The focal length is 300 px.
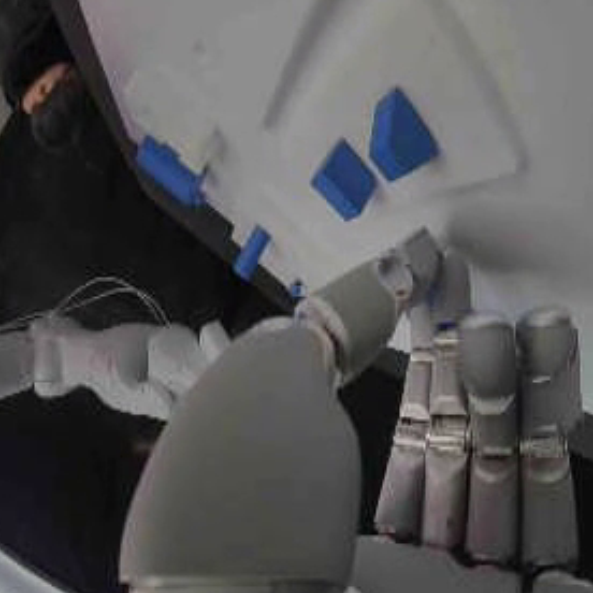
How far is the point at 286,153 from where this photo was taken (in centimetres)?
16.1

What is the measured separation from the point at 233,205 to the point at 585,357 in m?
0.30

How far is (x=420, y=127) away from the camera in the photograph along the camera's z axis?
78 millimetres

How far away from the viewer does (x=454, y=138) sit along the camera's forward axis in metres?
0.08

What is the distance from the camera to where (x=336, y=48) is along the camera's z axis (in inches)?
3.53

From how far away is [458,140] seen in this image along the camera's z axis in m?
0.07

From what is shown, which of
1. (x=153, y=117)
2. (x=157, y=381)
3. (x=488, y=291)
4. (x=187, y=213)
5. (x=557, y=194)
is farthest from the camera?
(x=187, y=213)

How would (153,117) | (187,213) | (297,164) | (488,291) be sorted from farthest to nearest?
(187,213)
(153,117)
(297,164)
(488,291)

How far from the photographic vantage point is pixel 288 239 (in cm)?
23.8

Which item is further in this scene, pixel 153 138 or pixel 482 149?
pixel 153 138

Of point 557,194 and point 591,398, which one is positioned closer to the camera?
point 557,194

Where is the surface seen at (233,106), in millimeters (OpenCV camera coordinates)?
(-37, -84, 152)

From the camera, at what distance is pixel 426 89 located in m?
0.07

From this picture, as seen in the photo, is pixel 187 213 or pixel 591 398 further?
pixel 187 213

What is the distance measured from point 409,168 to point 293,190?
0.12 m

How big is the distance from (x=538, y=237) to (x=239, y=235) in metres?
0.30

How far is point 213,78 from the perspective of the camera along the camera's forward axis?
13.6 centimetres

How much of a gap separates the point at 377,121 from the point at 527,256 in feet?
0.24

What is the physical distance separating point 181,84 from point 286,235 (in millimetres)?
116

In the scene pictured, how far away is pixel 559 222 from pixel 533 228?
0.037 ft

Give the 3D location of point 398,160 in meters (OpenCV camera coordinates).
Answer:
(0.026, -0.031, 0.074)

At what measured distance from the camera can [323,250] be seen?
23.2 cm

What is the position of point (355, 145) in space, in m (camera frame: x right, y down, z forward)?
(0.021, -0.048, 0.108)
